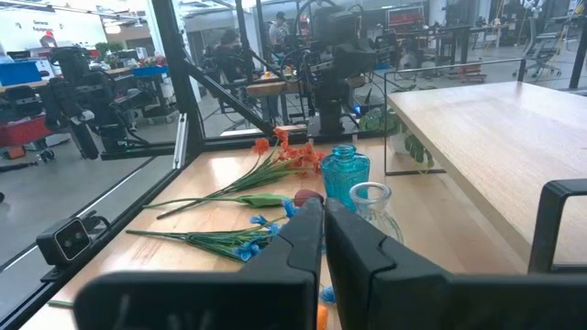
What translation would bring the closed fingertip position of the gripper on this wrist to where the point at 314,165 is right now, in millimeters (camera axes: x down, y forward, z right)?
(-14, 446, 29)

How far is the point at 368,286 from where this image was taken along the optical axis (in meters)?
0.06

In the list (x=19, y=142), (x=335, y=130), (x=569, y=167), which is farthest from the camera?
(x=19, y=142)

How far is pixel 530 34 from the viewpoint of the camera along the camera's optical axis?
369.2cm

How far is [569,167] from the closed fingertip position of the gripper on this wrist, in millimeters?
177

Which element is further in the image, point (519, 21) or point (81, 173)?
point (519, 21)

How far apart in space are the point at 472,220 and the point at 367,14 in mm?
402

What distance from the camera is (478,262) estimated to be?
1.038 feet

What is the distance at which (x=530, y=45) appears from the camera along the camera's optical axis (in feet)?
12.17

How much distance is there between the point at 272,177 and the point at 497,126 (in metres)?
0.37

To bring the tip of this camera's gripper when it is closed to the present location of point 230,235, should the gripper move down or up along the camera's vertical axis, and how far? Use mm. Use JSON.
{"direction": "down", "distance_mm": 74}

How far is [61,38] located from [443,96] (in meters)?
4.91

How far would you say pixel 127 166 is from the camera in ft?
10.37

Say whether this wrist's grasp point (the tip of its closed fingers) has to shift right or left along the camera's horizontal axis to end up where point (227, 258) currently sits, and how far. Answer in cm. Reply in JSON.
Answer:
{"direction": "left", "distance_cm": 9.2}

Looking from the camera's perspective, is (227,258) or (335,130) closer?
(227,258)

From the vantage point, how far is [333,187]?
42.8 cm

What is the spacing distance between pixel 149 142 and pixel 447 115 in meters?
0.77

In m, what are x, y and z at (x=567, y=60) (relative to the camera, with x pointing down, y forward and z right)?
(-1.167, 3.400, 3.150)

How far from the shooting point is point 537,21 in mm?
3619

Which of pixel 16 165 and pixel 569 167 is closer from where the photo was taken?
pixel 569 167

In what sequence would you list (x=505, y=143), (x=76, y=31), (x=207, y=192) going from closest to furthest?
(x=505, y=143) → (x=207, y=192) → (x=76, y=31)

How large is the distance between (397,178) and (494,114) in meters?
0.22

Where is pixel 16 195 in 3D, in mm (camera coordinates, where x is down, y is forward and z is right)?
(308, 2760, -2579)

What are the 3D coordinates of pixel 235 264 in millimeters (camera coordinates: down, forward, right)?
(123, 359, -69)

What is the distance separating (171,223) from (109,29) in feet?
16.10

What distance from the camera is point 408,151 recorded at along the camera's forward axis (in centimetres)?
50.4

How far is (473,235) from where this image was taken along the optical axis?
358mm
